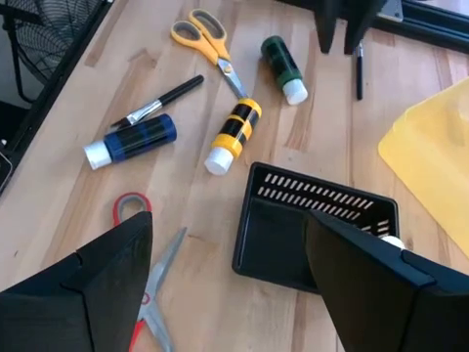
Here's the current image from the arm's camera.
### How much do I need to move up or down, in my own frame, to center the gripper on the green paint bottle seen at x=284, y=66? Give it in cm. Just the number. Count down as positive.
-4.1

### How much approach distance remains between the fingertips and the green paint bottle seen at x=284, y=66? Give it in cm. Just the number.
34.5

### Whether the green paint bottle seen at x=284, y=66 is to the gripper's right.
yep

